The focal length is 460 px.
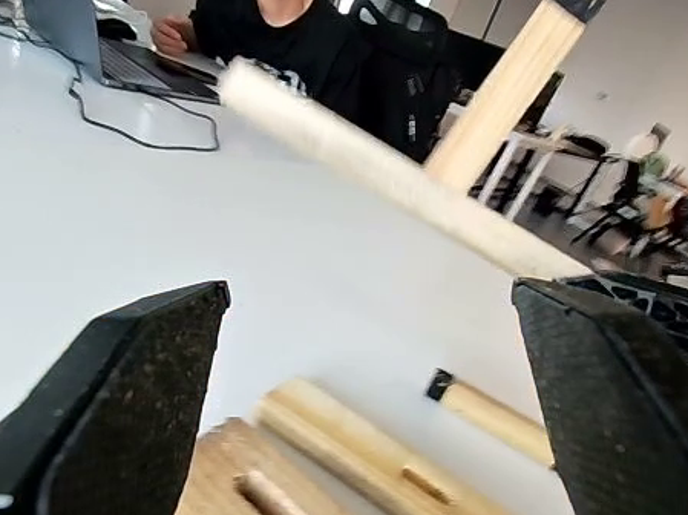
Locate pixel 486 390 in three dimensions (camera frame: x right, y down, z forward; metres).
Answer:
(0.125, 0.116, 0.401)

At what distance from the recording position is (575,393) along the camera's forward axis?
2.83 inches

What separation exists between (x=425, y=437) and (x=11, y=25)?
97.2cm

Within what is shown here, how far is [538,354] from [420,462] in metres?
0.218

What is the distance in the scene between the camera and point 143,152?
57.9 centimetres

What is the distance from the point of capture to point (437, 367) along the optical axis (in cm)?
40.4

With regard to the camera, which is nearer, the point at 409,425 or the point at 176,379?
the point at 176,379

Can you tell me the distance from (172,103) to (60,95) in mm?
188

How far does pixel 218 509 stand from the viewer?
20.7 cm

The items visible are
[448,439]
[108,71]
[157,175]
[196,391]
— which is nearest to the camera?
[196,391]

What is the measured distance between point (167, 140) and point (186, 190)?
0.159 m

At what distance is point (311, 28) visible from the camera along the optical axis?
1086 millimetres

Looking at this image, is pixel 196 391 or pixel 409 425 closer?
pixel 196 391

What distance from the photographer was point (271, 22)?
1.088 meters

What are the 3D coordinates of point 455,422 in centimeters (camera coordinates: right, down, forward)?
(8.4, 12.4, 34.4)

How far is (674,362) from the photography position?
0.059 meters

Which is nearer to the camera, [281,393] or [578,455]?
[578,455]

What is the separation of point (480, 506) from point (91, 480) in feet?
0.871

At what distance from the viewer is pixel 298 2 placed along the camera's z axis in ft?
3.497

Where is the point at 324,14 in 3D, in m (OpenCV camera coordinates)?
(-0.046, -0.567, 1.094)

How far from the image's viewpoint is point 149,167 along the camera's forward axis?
0.547 metres

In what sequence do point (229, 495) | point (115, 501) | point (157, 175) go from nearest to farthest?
point (115, 501), point (229, 495), point (157, 175)
